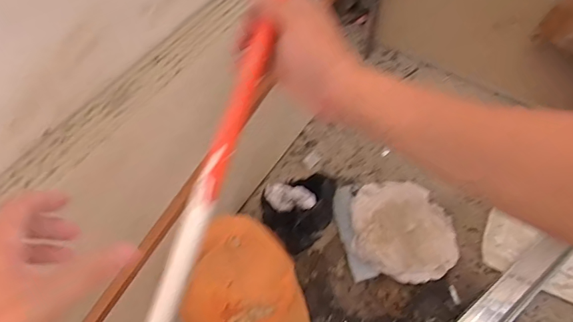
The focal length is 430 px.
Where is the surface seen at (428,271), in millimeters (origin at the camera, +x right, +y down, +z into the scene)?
(223, 173, 675)

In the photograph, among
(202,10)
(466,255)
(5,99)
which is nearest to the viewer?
(5,99)

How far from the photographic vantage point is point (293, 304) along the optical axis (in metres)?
0.62

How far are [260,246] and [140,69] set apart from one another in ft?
0.95

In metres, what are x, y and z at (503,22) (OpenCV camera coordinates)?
(0.430, -0.274, 0.854)

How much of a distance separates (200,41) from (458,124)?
41.7 cm

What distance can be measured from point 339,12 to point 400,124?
764 mm

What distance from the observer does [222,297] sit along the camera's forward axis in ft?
1.86

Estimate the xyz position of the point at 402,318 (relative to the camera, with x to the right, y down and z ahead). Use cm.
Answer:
(17.1, 23.3, 63.9)

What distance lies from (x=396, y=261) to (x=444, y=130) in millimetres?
416

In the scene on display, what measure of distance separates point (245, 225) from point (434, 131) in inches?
14.06

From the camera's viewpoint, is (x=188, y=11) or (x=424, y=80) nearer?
(x=188, y=11)

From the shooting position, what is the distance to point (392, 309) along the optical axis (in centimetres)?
64.8

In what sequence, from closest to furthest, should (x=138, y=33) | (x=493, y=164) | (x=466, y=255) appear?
1. (x=493, y=164)
2. (x=138, y=33)
3. (x=466, y=255)

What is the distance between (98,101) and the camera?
21.37 inches

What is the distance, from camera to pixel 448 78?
91.2cm

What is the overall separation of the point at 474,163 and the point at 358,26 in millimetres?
752

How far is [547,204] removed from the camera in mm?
280

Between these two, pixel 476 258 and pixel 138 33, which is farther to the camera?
pixel 476 258

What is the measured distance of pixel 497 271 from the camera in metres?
0.67

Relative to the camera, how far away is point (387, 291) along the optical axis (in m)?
0.67

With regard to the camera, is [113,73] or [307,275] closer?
[113,73]

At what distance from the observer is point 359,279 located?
0.68 m
